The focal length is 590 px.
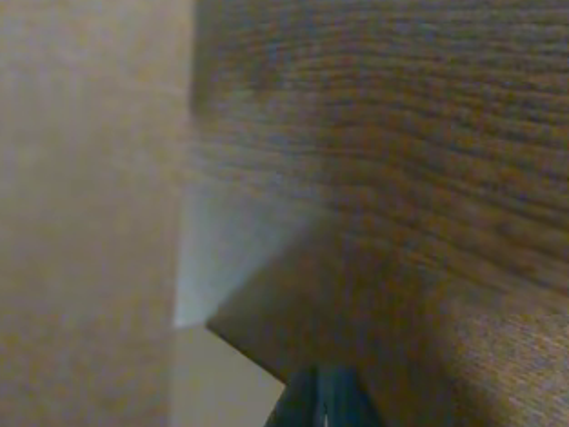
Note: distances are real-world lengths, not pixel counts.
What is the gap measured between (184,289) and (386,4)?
0.18 metres

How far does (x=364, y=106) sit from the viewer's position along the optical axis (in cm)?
17.1

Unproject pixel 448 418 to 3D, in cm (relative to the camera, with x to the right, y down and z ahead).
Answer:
(4.4, 5.5, 15.8)

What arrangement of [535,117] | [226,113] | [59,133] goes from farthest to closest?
[226,113]
[535,117]
[59,133]

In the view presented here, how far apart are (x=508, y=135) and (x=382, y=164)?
0.04 metres

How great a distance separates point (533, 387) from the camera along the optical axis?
0.13m

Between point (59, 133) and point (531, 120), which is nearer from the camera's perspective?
point (59, 133)

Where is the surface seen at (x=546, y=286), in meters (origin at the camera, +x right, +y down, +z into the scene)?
(0.058, 0.016, 0.128)

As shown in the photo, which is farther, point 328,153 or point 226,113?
point 226,113

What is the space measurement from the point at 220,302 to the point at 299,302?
0.203 ft

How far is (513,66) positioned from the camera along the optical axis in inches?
5.01

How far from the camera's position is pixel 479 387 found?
0.15m

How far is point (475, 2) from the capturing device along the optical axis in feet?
0.44

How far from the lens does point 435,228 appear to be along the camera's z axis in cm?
15.3

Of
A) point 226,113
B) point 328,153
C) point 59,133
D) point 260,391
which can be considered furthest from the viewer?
point 226,113

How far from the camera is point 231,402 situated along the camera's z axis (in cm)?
21.5

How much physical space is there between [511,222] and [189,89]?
0.570 feet

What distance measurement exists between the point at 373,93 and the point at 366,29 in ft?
0.06

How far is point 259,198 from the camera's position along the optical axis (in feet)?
0.74

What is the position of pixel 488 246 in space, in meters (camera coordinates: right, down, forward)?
(0.049, 0.008, 0.139)

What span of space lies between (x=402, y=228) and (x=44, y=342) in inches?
3.77

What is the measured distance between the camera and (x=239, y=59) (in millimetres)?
227

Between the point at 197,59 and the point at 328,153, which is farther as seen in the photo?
the point at 197,59
